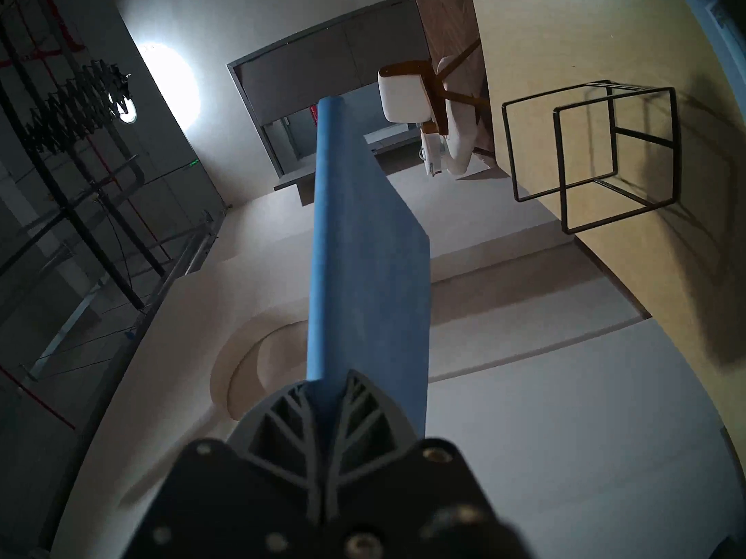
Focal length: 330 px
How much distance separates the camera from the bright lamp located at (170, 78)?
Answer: Its depth is about 3434 millimetres.
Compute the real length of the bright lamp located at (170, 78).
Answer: That's around 949 millimetres.
